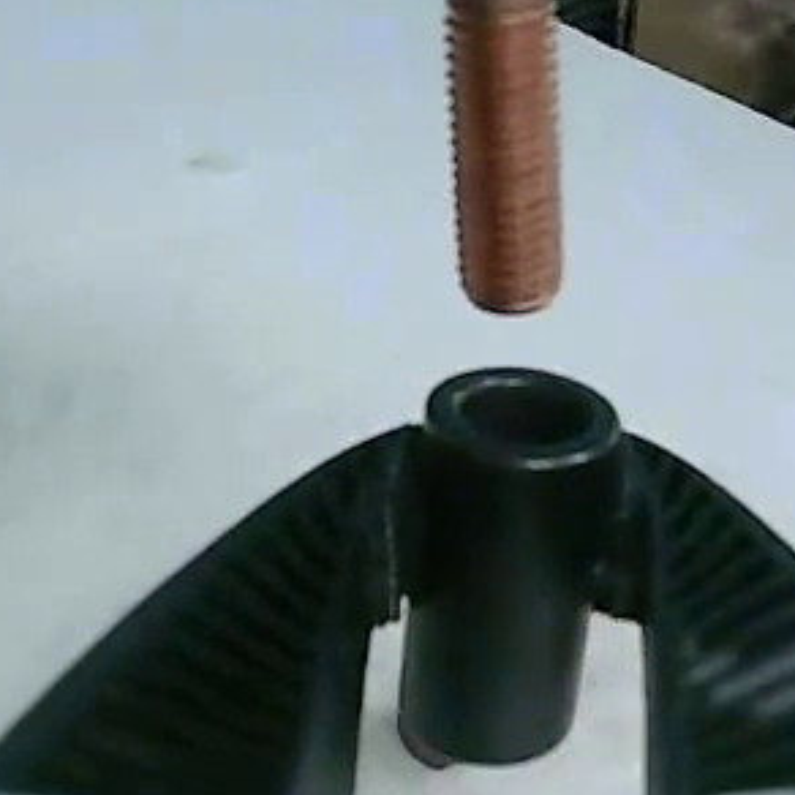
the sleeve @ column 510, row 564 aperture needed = 20mm
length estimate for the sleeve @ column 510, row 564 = 42mm
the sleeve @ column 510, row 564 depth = 121mm
